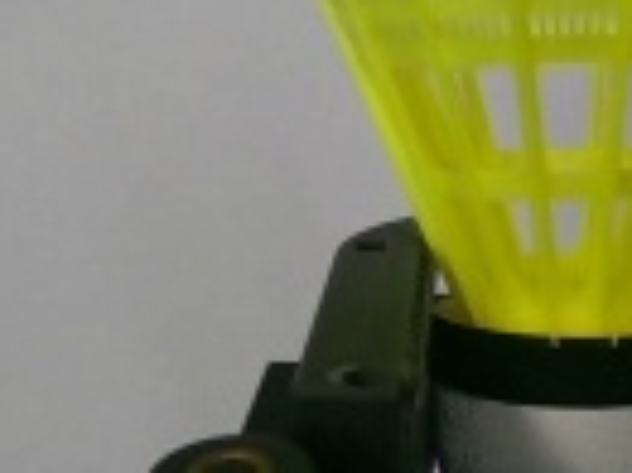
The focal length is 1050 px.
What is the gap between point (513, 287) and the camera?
0.084m

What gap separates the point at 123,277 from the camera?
0.798ft

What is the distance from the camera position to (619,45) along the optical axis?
0.237 feet

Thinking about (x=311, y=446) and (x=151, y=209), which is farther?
(x=151, y=209)

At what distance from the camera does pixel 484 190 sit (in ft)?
0.267

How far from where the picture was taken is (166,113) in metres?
0.255

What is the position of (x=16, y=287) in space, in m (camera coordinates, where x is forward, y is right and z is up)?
(0.248, -0.066, -0.011)

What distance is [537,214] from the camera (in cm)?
8.0

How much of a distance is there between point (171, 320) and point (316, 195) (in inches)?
1.66

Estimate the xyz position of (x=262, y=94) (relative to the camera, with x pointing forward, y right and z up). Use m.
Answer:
(0.252, -0.012, 0.034)

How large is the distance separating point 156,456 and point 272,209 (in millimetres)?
59

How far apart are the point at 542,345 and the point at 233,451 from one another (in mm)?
26

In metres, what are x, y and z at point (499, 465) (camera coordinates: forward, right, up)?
(0.086, 0.015, -0.019)

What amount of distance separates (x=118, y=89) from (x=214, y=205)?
4.0 centimetres

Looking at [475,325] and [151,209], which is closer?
[475,325]

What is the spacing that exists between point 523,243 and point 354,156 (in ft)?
0.525

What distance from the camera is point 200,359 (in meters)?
0.233

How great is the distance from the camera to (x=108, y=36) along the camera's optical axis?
265 millimetres

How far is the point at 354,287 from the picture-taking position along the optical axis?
0.090m

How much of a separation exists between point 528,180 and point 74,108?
197 mm
